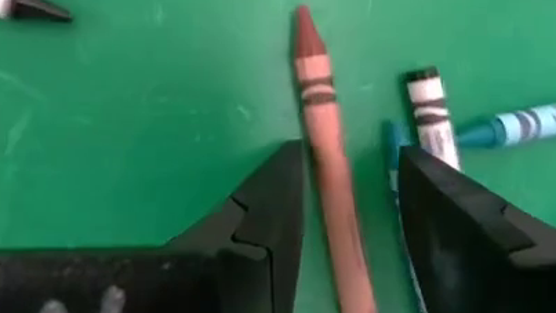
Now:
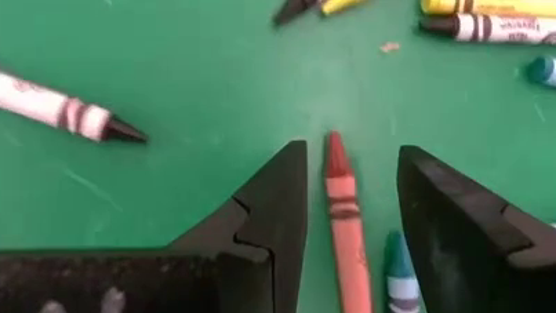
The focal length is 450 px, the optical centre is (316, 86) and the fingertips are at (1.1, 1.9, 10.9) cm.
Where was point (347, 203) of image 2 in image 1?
[322, 85]
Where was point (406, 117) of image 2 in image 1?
out of view
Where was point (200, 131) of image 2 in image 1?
[137, 7]
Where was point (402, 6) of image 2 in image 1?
out of view
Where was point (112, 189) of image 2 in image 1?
[30, 79]
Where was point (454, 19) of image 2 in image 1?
out of view
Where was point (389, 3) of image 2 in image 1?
out of view
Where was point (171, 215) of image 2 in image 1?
[109, 108]
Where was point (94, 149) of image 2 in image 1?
[2, 31]
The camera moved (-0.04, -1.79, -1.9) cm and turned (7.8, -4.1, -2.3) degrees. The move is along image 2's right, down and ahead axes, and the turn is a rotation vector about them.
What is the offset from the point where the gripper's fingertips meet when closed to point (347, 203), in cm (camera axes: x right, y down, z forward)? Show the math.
Match in image 1: (322, 85)
Lens distortion: small
Without the rotation = (322, 85) rotated by (-7.8, 4.1, 2.3) degrees = (353, 148)
Disparity in y = 148 − 203 = -55 px
Pixels from centre = 148 − 86 = 62 px
Depth = (focal length × move down − pixels from centre × move ahead) ÷ disparity = (450 × (-1.79) − 62 × (-1.9)) ÷ (-55) = (-805.5 − (-117.8)) ÷ (-55) = -687.7 ÷ (-55) = 12.5 cm
Right of the camera = (x − centre x) × depth ÷ focal length = (347 − 316) × 12.5 ÷ 450 = 0.9 cm
Down from the camera = (y − centre y) × depth ÷ focal length = (203 − 86) × 12.5 ÷ 450 = 3.2 cm
From the fingertips = (right, down, depth) − fingertips = (0.9, 3.2, 12.5) − (1.1, 1.9, 10.9) = (-0.2, 1.3, 1.6) cm
Between the fingers? no
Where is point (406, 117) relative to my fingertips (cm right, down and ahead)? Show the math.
Match in image 1: out of view, so can't triangulate
Depth ≈ 13.7 cm
Right of the camera = (x − centre x) × depth ÷ focal length = (406 − 316) × 13.7 ÷ 450 = 2.7 cm
Down from the camera = (y − centre y) × depth ÷ focal length = (117 − 86) × 13.7 ÷ 450 = 0.9 cm
From the fingertips = (right, down, depth) − fingertips = (2.7, 0.9, 13.7) − (1.1, 1.9, 10.9) = (1.6, -1.0, 2.8) cm
Between the fingers? no
